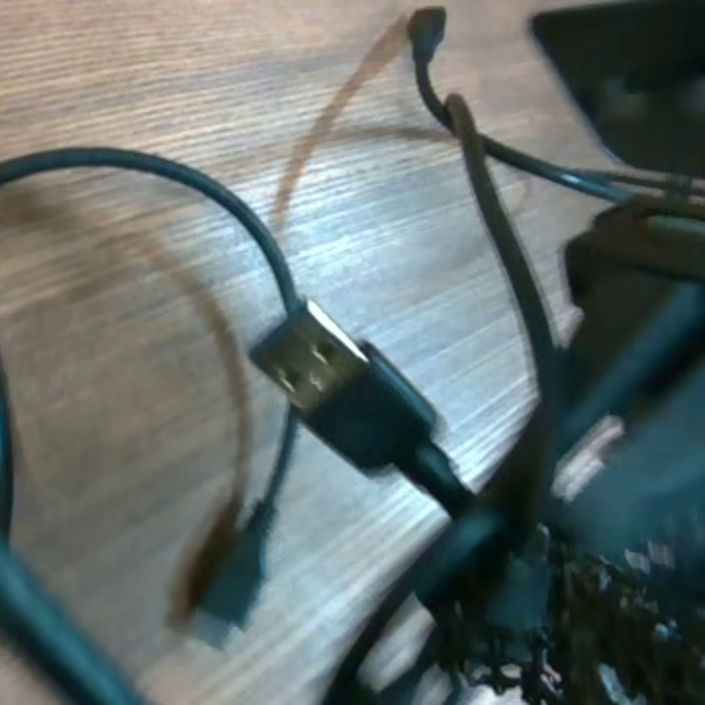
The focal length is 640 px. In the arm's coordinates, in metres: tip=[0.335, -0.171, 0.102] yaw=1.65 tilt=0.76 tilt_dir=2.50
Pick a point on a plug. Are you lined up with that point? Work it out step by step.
Plug: at (369, 441)
Going straight down, the gripper lands at: (51, 492)
Error right in the picture ≈ 0.046 m
Error up in the picture ≈ 0.019 m
Picture right, in the arm's axes = (cos(yaw), sin(yaw)) = (cos(1.65), sin(1.65)) = (-0.079, 0.997)
Picture up, in the arm's axes = (-sin(yaw), cos(yaw)) = (-0.997, -0.079)
Move = error right × picture right + error up × picture up = 0.046 × (-0.079, 0.997) + 0.019 × (-0.997, -0.079) = (-0.023, 0.044) m
Goal = tip + move = (0.335, -0.171) + (-0.023, 0.044) = (0.312, -0.127) m
Length of the move = √((-0.023)² + 0.044²) = 0.050 m
Lined up (within 0.02 m)? 0.050 ≥ 0.02, so no
